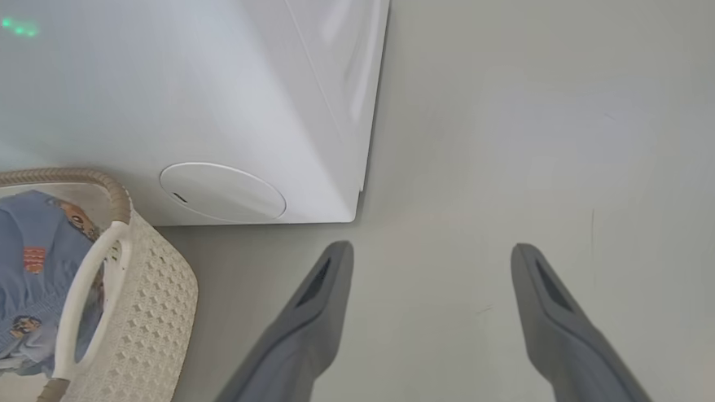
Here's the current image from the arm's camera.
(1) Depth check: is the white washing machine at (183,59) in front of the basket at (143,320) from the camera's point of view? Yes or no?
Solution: yes
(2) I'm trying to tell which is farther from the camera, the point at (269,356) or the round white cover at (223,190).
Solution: the round white cover at (223,190)
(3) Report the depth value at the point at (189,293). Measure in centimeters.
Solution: 39.3 centimeters
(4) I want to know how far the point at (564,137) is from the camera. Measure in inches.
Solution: 15.8 inches
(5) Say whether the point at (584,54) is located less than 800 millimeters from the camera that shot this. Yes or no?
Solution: yes
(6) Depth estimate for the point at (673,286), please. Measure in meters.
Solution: 0.302 meters
